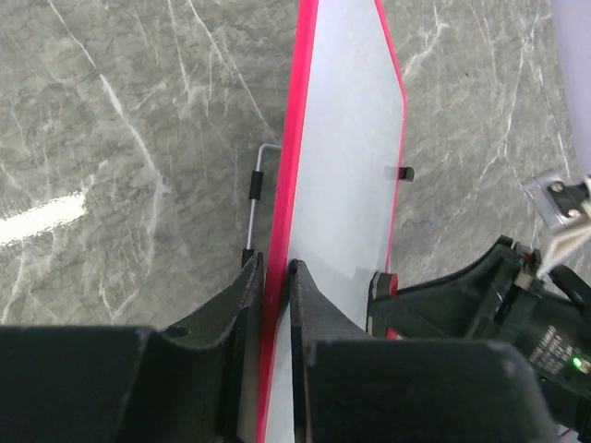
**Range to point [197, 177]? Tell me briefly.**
In this image, the depth of point [197, 177] is roughly 31.5 cm.

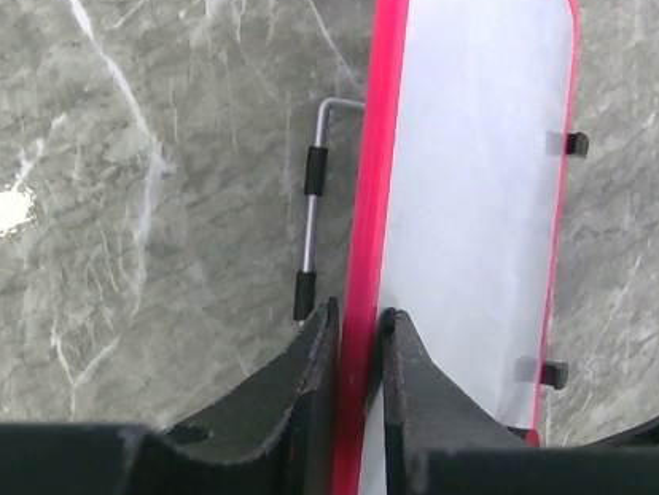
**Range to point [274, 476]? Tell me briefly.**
In this image, the depth of point [274, 476] is roughly 6.3 cm.

